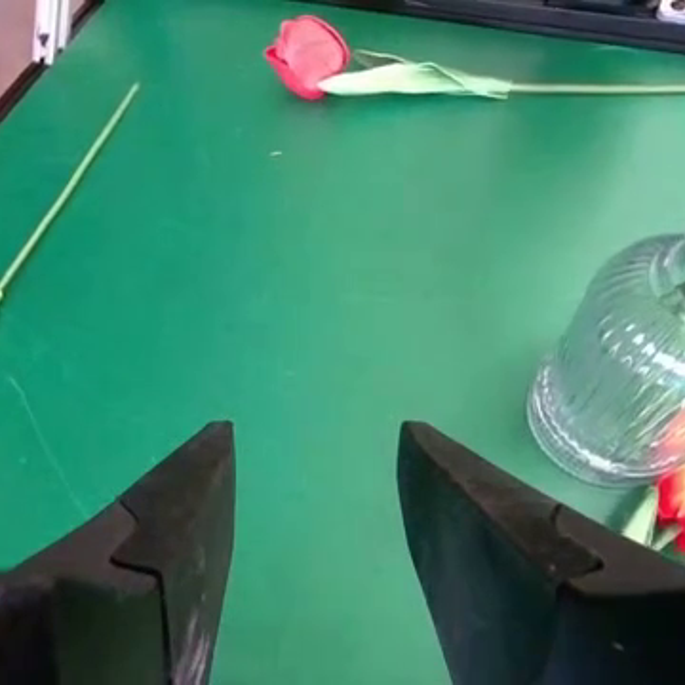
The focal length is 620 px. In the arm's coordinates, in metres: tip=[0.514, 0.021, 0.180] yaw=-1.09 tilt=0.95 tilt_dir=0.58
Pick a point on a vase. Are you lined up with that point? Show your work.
Vase: pixel (661, 371)
Where the gripper would land if lowered vertically: (339, 621)
Offset right in the image ≈ 0.107 m
Offset up in the image ≈ 0.057 m
Image right, in the arm's axes = (cos(yaw), sin(yaw)) = (cos(-1.09), sin(-1.09)) = (0.462, -0.887)
Image up, in the arm's axes = (-sin(yaw), cos(yaw)) = (0.887, 0.462)
Move = offset right · image right + offset up · image up = 0.107 · (0.462, -0.887) + 0.057 · (0.887, 0.462) = (0.100, -0.069) m
Target = tip + move = (0.514, 0.021) + (0.100, -0.069) = (0.614, -0.048) m
Distance to move = √(0.100² + (-0.069)²) = 0.121 m
Lined up (within 0.02 m)? 0.121 ≥ 0.02, so no
